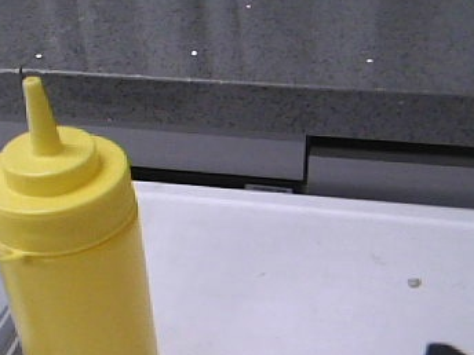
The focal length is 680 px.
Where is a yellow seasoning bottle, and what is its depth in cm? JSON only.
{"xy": [58, 204], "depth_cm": 25.2}
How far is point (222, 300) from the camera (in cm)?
44.3
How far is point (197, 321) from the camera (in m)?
0.429
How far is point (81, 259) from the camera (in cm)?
26.9
